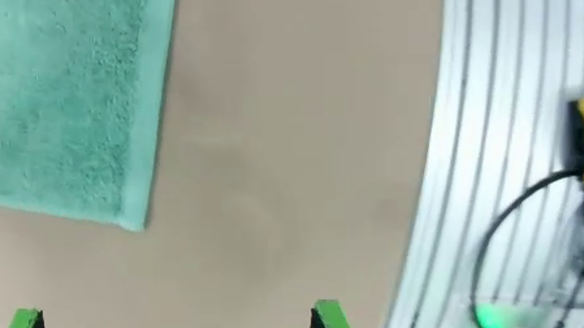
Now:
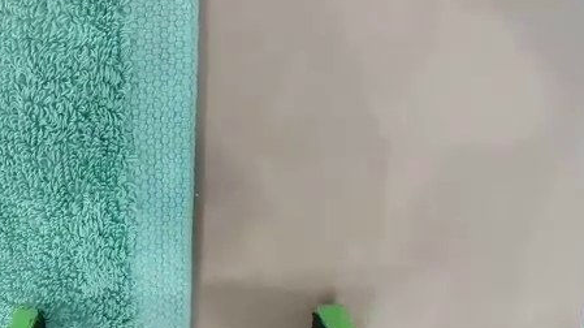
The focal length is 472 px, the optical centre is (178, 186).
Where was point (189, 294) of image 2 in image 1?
[155, 152]
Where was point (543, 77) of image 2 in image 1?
[346, 65]
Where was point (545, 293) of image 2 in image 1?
[361, 194]
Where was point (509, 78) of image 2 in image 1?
[323, 64]
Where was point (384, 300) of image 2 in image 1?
[252, 172]
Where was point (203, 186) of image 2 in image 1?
[167, 100]
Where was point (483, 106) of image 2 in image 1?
[306, 77]
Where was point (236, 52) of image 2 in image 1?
[187, 43]
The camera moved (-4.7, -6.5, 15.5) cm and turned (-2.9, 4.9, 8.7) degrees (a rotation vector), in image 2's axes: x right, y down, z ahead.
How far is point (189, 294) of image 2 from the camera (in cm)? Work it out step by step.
Same point in image 1: (155, 152)
Lens distortion: small
Without the rotation = (155, 152) rotated by (2.9, -4.9, -8.7) degrees = (107, 135)
Shift in y = 135 - 294 = -159 px
Pixels from centre = 135 - 186 = -51 px
Depth = (focal length * move down - pixels from centre * move ahead) / shift = (472 * (-6.5) - (-51) * 15.5) / (-159) = (-3068 - (-790.5)) / (-159) = -2277.5 / (-159) = 14.3 cm
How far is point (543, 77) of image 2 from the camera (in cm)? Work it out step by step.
Same point in image 1: (346, 65)
Lens distortion: too large to triangulate
Depth ~ 11.1 cm
